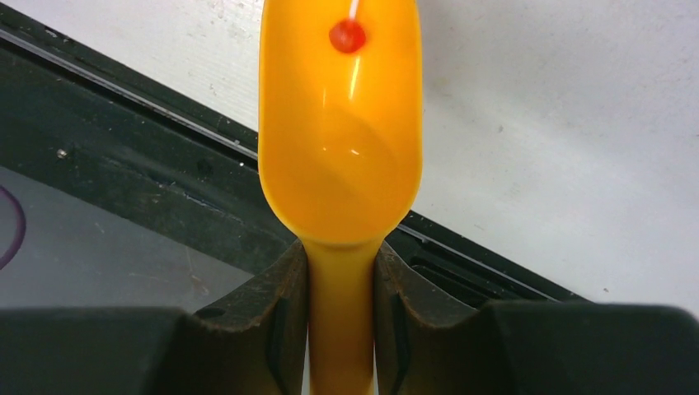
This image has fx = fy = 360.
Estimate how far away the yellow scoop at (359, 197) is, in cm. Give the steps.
True size ≈ 5.1 cm
Edges: (266, 197), (414, 197)
Size in the image = 414 − 266 = 148 px
Depth = focal length × true size / size in the image = 360 × 5.1 / 148 = 12.4 cm
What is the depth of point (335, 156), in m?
0.13
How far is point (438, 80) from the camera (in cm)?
22.8
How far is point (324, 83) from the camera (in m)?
0.13
